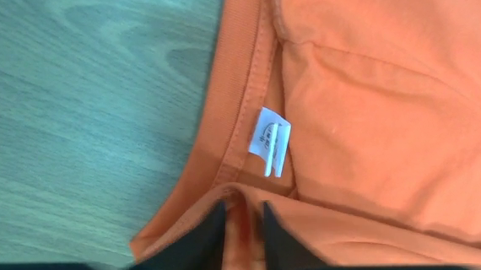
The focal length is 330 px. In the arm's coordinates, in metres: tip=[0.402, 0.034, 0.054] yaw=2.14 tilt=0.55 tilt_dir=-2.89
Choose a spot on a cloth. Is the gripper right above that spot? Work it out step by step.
Cloth: pixel (390, 61)
Where the gripper would land: (236, 189)
Error right in the image ≈ 0.081 m
Error up in the image ≈ 0.061 m
Image right, in the arm's axes = (cos(yaw), sin(yaw)) = (cos(2.14), sin(2.14)) = (-0.539, 0.842)
Image up, in the arm's axes = (-sin(yaw), cos(yaw)) = (-0.842, -0.539)
Move = error right · image right + error up · image up = 0.081 · (-0.539, 0.842) + 0.061 · (-0.842, -0.539) = (-0.095, 0.035) m
Goal = tip + move = (0.402, 0.034) + (-0.095, 0.035) = (0.307, 0.069) m
Length of the move = √((-0.095)² + 0.035²) = 0.101 m
Lined up (within 0.02 m)? 0.101 ≥ 0.02, so no
